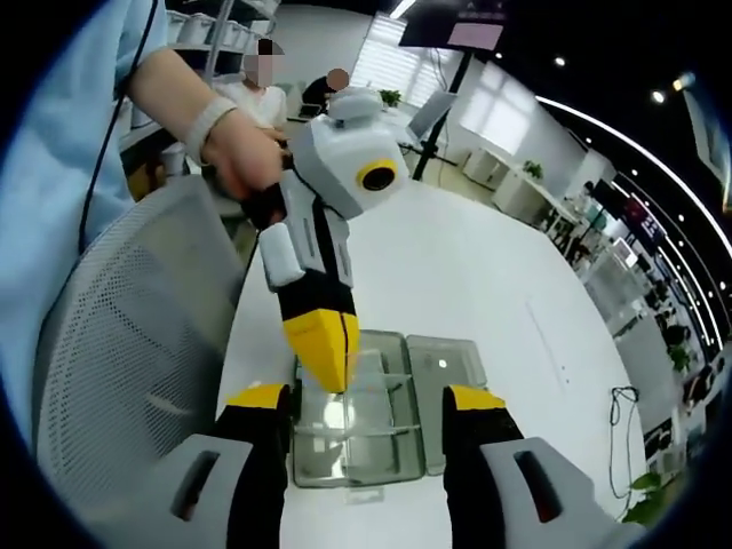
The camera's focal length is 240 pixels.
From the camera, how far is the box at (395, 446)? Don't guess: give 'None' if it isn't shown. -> 21.3 cm
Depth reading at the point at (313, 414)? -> 21.7 cm
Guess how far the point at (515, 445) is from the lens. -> 5.1 cm
